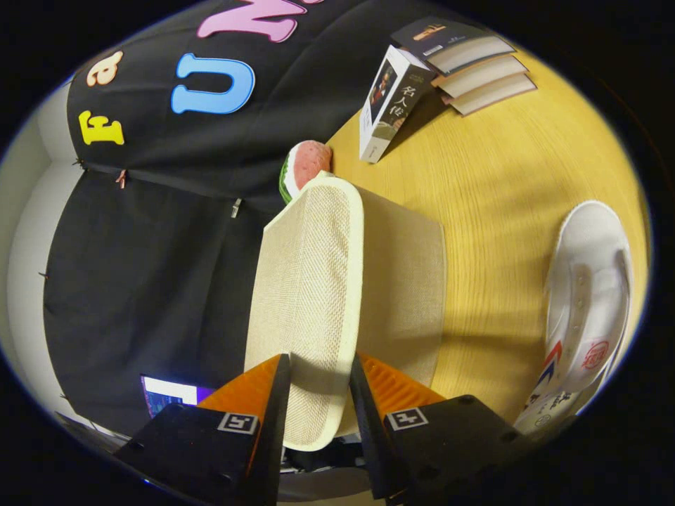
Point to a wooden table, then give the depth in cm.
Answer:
[496,176], 21.5 cm

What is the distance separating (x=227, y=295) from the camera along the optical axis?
2.976 feet

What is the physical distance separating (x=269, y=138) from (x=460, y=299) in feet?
2.647

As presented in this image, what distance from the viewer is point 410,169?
0.353 m

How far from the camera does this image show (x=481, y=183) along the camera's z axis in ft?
0.770

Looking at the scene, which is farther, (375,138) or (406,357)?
(375,138)

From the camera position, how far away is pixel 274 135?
699 mm

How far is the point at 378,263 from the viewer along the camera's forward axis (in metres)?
0.179

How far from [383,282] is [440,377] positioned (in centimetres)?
17.1

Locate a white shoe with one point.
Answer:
(587, 309)

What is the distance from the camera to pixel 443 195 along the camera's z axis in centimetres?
28.8

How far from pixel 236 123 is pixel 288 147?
0.223m

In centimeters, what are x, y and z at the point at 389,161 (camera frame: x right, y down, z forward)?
(10.3, -20.1, 40.2)

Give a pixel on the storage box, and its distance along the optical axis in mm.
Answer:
[401, 281], 195 mm

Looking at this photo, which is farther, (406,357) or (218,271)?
(218,271)

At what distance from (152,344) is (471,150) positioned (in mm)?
1276

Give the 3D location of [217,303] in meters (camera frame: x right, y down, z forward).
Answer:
(-0.517, 0.248, 0.882)

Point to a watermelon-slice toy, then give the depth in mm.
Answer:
(304, 167), 542 mm

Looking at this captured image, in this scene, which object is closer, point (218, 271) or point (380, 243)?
point (380, 243)

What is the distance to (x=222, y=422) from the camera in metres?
0.054

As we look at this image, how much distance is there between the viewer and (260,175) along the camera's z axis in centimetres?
88.9
